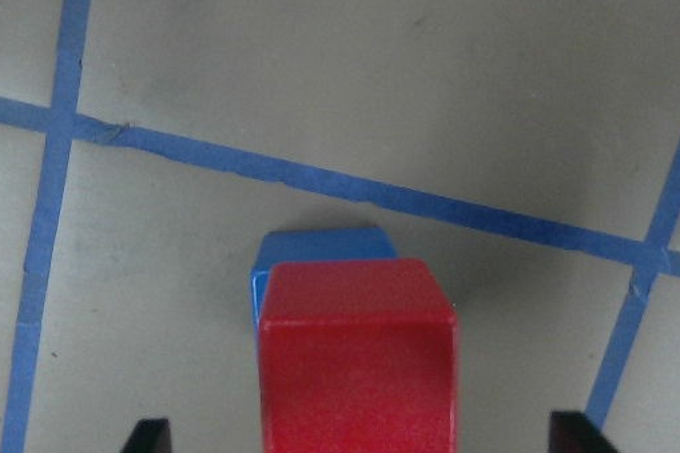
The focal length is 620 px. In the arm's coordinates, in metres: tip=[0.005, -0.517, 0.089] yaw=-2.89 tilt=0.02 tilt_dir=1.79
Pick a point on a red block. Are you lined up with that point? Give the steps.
Red block: pixel (356, 333)
Going straight down, the gripper lands at: (355, 429)
Error right in the picture: about 0.000 m
Error up in the picture: about 0.028 m
Picture right, in the arm's axes = (cos(yaw), sin(yaw)) = (cos(-2.89), sin(-2.89)) = (-0.969, -0.249)
Picture up, in the arm's axes = (-sin(yaw), cos(yaw)) = (0.249, -0.969)
Move = error right * picture right + error up * picture up = 0.000 * (-0.969, -0.249) + 0.028 * (0.249, -0.969) = (0.007, -0.027) m
Target = tip + move = (0.005, -0.517) + (0.007, -0.027) = (0.012, -0.544) m
Length of the move = sqrt(0.007^2 + (-0.027)^2) = 0.028 m
Lined up (within 0.02 m)? 0.028 >= 0.02, so no
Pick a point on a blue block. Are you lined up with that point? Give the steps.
Blue block: pixel (344, 242)
Going straight down, the gripper lands at: (355, 429)
Error right in the picture: about 0.002 m
Error up in the picture: about 0.035 m
Picture right, in the arm's axes = (cos(yaw), sin(yaw)) = (cos(-2.89), sin(-2.89)) = (-0.969, -0.249)
Picture up, in the arm's axes = (-sin(yaw), cos(yaw)) = (0.249, -0.969)
Move = error right * picture right + error up * picture up = 0.002 * (-0.969, -0.249) + 0.035 * (0.249, -0.969) = (0.007, -0.034) m
Target = tip + move = (0.005, -0.517) + (0.007, -0.034) = (0.012, -0.551) m
Length of the move = sqrt(0.007^2 + (-0.034)^2) = 0.035 m
Lined up (within 0.02 m)? 0.035 >= 0.02, so no
